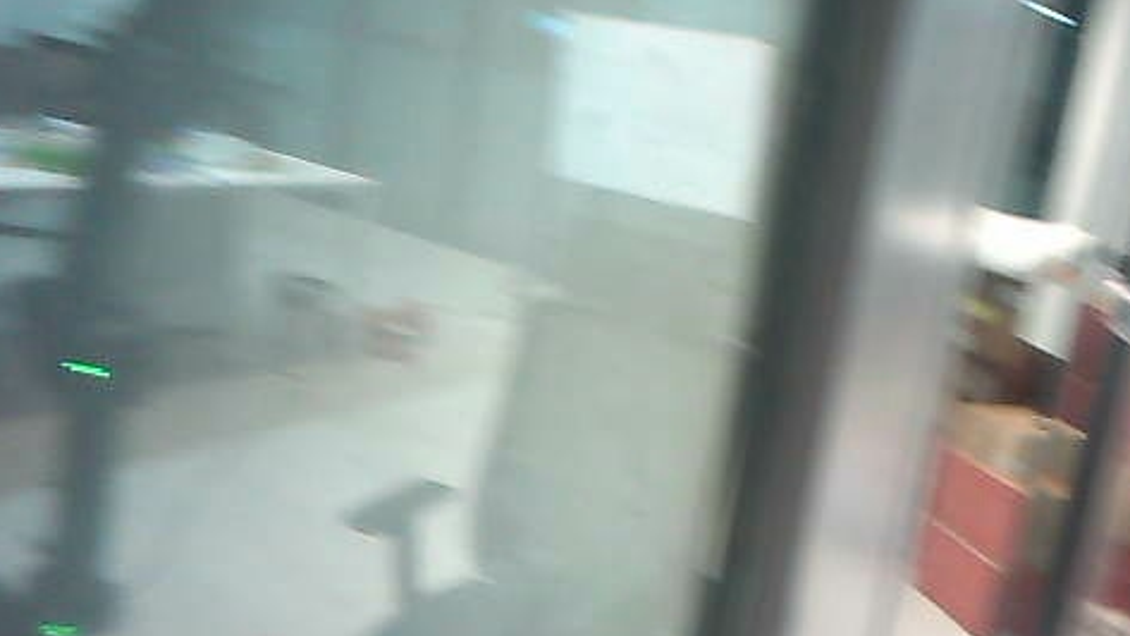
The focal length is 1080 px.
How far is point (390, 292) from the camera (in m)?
0.78
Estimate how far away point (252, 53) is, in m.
0.76
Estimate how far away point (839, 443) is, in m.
0.88
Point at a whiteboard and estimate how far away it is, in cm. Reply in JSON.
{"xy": [660, 106], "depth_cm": 76.8}
